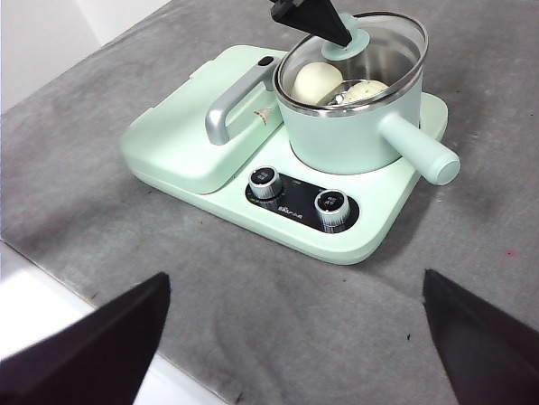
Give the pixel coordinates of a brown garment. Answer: I'd need a view that shows the brown garment, and this one doesn't.
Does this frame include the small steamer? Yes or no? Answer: Yes.
